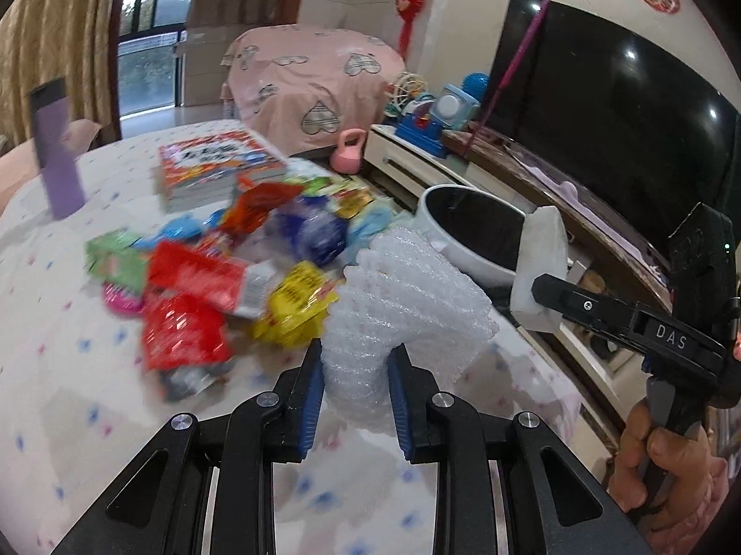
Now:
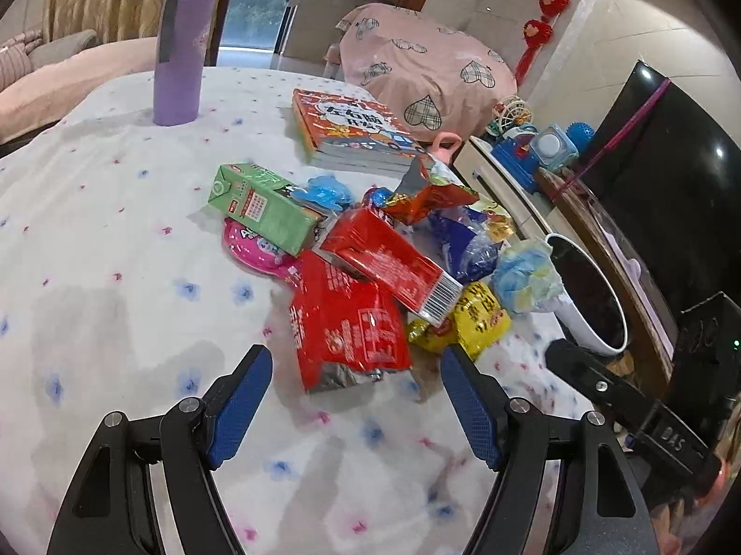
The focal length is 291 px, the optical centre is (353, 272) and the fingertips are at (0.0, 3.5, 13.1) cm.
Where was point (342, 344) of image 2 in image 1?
[159, 351]
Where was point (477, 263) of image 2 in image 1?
[319, 244]
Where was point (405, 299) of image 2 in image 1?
[215, 302]
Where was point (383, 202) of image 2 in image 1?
[215, 224]
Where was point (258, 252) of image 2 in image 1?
[123, 300]
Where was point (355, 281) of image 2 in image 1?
[168, 300]
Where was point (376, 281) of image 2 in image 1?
[184, 294]
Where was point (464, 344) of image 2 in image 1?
[287, 326]
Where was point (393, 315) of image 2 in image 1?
[204, 318]
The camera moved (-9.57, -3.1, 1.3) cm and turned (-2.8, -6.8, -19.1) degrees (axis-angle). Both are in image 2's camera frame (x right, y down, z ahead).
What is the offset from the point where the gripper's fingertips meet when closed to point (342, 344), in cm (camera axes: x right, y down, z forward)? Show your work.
In image 1: (159, 351)
Lens distortion: too large to triangulate
Depth ≈ 13.2 cm
Right of the camera = (x - centre x) * depth / focal length = (342 - 353) * 13.2 / 291 = -0.5 cm
Down from the camera = (y - centre y) * depth / focal length = (344 - 272) * 13.2 / 291 = 3.3 cm
From the fingertips = (right, down, depth) - fingertips = (-0.5, 3.3, 13.2) - (0.0, 3.5, 13.1) = (-0.5, -0.2, 0.1) cm
Between the fingers? yes
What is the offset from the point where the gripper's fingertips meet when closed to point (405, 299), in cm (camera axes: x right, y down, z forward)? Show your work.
In image 1: (215, 302)
Lens distortion: too large to triangulate
Depth ≈ 16.5 cm
Right of the camera = (x - centre x) * depth / focal length = (405 - 353) * 16.5 / 291 = 2.9 cm
Down from the camera = (y - centre y) * depth / focal length = (299 - 272) * 16.5 / 291 = 1.5 cm
From the fingertips = (right, down, depth) - fingertips = (2.9, 1.5, 16.5) - (0.0, 3.5, 13.1) = (2.9, -2.0, 3.4) cm
Between the fingers? no
